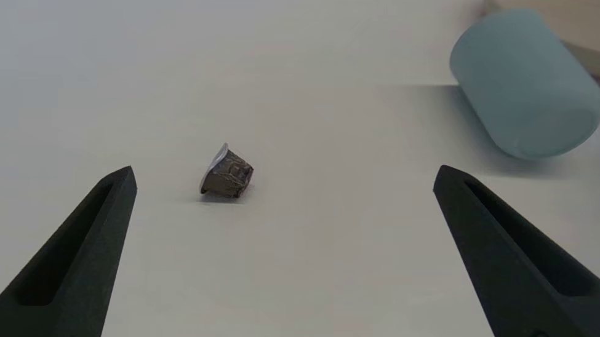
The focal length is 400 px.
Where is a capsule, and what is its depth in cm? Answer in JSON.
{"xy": [226, 173], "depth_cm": 25.2}
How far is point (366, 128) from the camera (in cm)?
31.6
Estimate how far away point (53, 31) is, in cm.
40.2
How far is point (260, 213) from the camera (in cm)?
25.7
